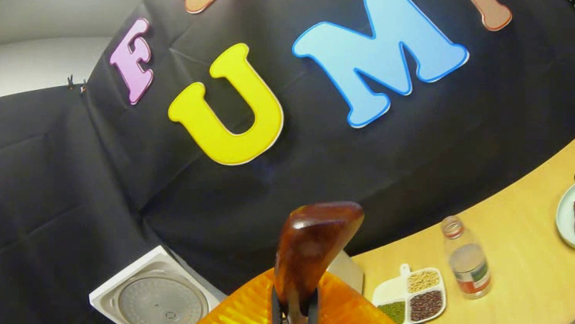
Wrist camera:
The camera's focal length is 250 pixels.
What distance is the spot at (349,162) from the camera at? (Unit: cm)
63 centimeters
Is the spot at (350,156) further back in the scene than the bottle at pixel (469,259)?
Yes
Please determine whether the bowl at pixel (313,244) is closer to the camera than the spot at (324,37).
Yes
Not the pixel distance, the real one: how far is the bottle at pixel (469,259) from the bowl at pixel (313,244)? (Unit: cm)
34 centimeters
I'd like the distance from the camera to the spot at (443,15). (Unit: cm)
42 centimeters
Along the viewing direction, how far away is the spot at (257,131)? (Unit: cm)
68 centimeters
